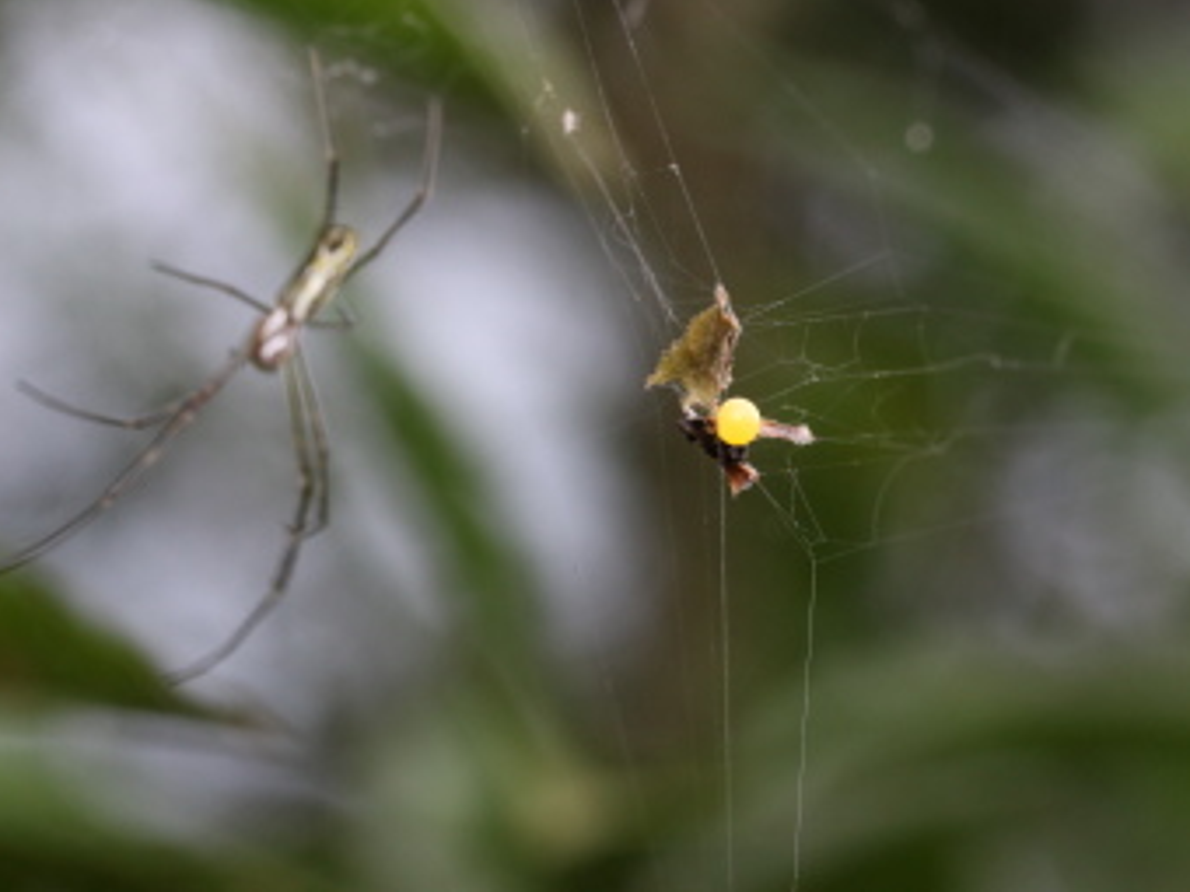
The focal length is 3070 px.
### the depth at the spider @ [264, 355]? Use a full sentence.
Looking through the camera, the spider @ [264, 355] is about 18.9cm away.

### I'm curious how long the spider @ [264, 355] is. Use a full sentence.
Based on the photo, the length of the spider @ [264, 355] is estimated at 3.9cm.

